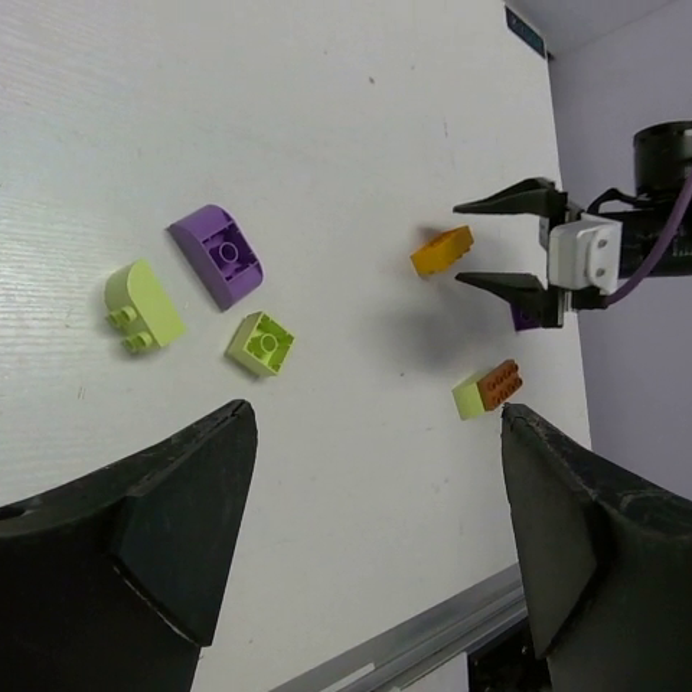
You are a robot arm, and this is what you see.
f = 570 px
(1) If someone wrongly assumed the orange brick at [499, 385] and the purple lego at [214, 245] were equally far from the camera, would they underestimate or overestimate how big the purple lego at [214, 245] is compared with the orange brick at [499, 385]?
Solution: overestimate
(2) Seen through the back of a slide of this image, which side holds the orange brick at [499, 385], left or right?
Solution: left
(3) If the orange brick at [499, 385] and the purple lego at [214, 245] traded places in a tray, with the orange brick at [499, 385] moving to where the purple lego at [214, 245] is, which way in the image would the orange brick at [499, 385] move, right or left?
Solution: left
(4) Comparing closeness to the camera, which of these claims is a mistake: the purple lego at [214, 245] is nearer or the orange brick at [499, 385] is nearer?
Solution: the orange brick is nearer
